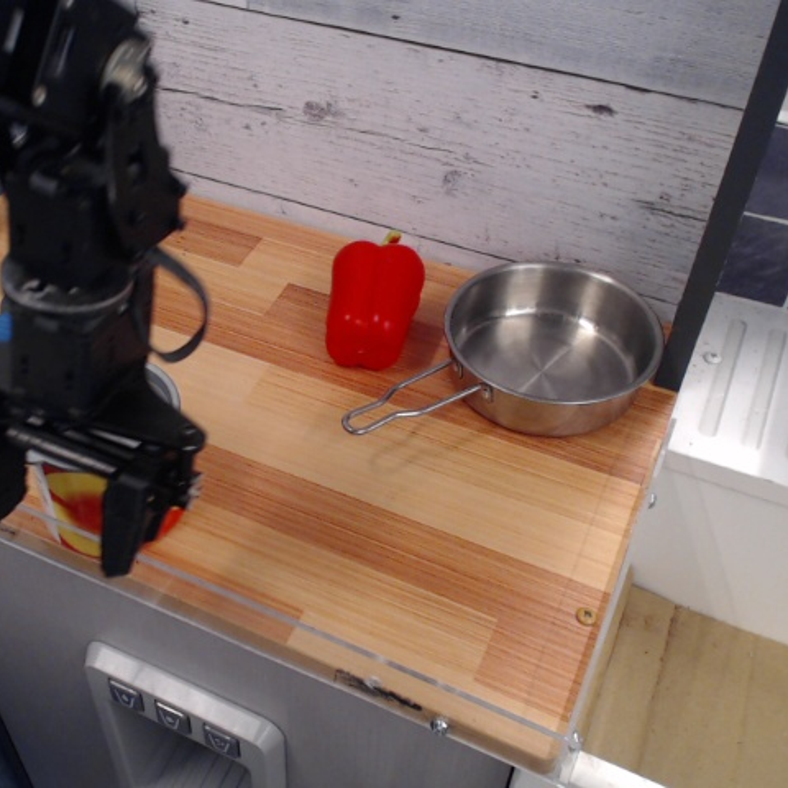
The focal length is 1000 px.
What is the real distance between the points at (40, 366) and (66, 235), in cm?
5.0
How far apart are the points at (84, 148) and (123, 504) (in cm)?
11.5
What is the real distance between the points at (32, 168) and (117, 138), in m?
0.034
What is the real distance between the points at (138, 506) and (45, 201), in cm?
10.4
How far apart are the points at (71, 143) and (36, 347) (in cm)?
6.4
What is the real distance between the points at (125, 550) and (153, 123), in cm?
14.5
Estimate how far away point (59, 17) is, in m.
0.229
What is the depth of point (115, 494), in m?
0.329
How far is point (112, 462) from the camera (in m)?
0.336
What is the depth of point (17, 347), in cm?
31.7
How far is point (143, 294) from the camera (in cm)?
33.4
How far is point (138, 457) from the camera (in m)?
0.329
